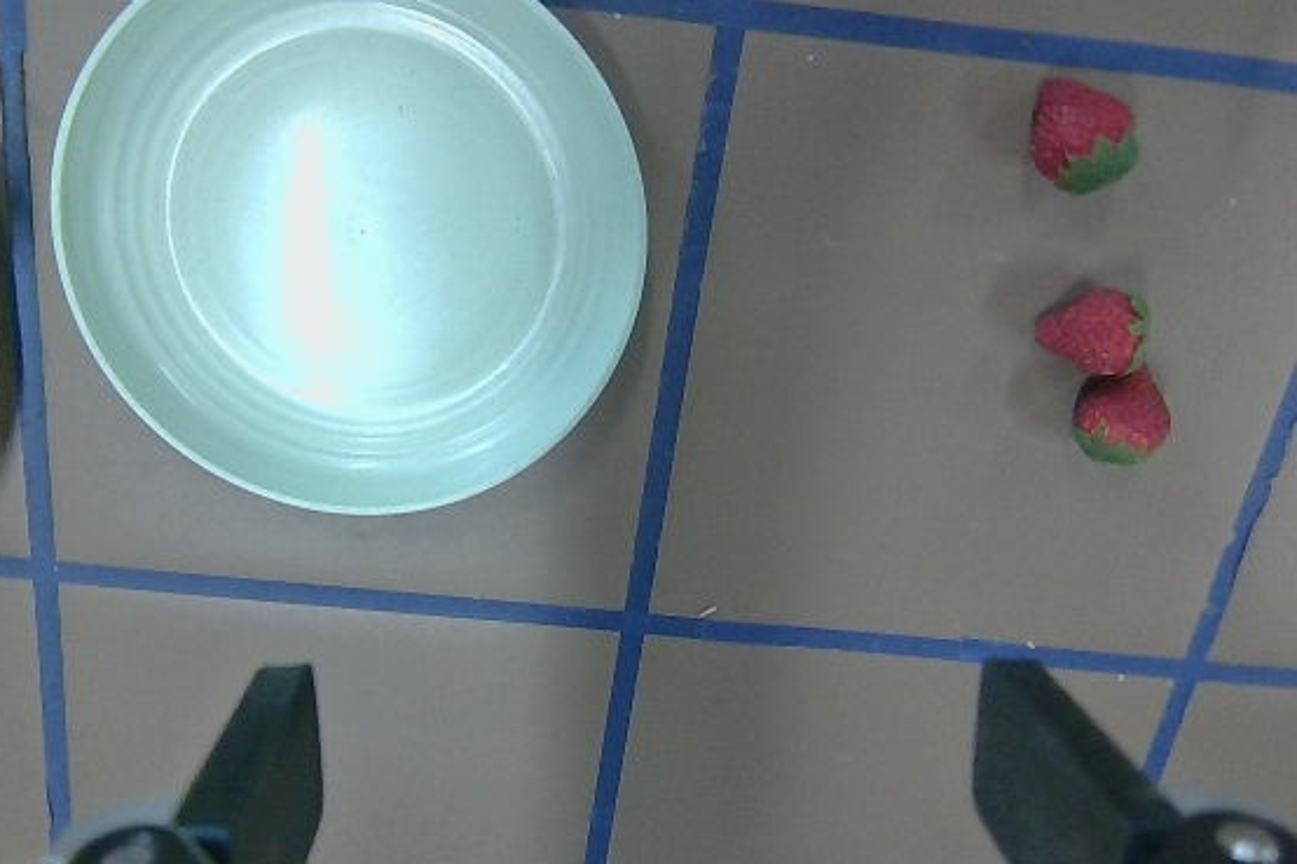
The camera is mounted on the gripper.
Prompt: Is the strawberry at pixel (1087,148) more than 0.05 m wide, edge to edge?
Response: No.

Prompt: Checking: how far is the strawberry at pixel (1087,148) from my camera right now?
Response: That's 35.8 cm.

